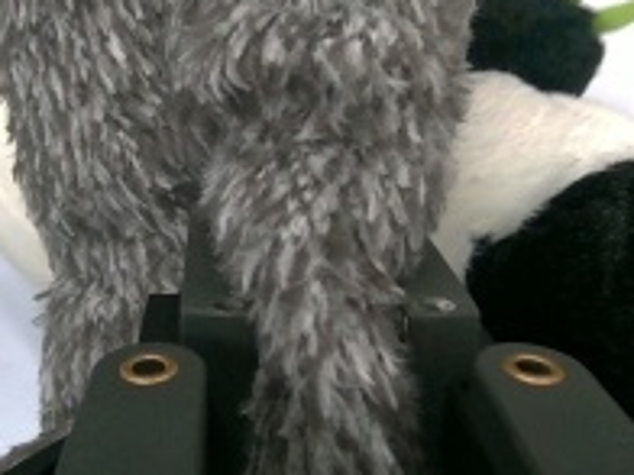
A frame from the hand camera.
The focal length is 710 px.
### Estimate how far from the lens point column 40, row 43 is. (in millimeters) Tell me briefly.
Somewhere near 99 millimeters.

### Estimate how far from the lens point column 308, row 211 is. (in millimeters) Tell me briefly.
Somewhere near 82 millimeters.

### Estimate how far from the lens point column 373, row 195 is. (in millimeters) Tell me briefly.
Somewhere near 83 millimeters.

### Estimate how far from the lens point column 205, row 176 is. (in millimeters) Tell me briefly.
Somewhere near 93 millimeters.

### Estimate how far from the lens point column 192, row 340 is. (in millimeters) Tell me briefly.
Somewhere near 78 millimeters.

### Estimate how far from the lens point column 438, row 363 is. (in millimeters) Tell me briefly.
Somewhere near 80 millimeters.

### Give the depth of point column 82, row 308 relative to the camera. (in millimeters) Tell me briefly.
112 millimeters or so.

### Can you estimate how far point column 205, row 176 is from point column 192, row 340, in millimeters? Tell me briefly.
~25 millimeters

